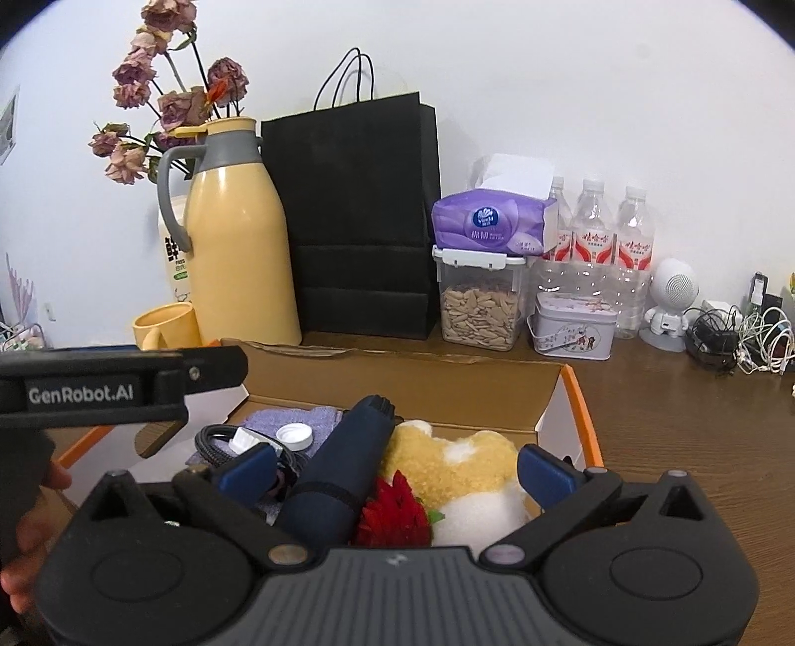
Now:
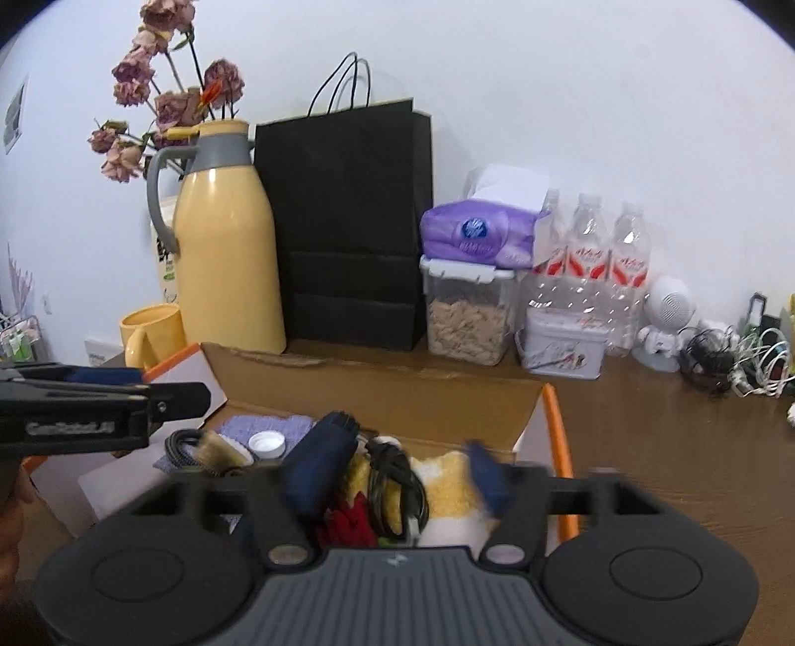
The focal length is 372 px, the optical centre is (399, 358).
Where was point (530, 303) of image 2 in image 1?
[540, 289]
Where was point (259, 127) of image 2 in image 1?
[264, 124]
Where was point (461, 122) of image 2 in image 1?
[465, 113]
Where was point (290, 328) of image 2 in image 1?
[305, 322]
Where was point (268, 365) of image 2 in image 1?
[291, 357]
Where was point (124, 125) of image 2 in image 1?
[125, 128]
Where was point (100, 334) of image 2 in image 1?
[106, 339]
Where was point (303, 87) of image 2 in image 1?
[305, 84]
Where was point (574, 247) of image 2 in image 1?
[581, 233]
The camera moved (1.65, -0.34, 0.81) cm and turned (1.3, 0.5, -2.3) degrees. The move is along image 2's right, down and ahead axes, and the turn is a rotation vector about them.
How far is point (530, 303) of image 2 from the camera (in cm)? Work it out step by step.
Same point in image 1: (540, 289)
Lens distortion: too large to triangulate
Depth ~ 47.9 cm
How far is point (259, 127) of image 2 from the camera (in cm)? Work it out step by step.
Same point in image 1: (264, 124)
Lens distortion: too large to triangulate
Depth ~ 43.9 cm
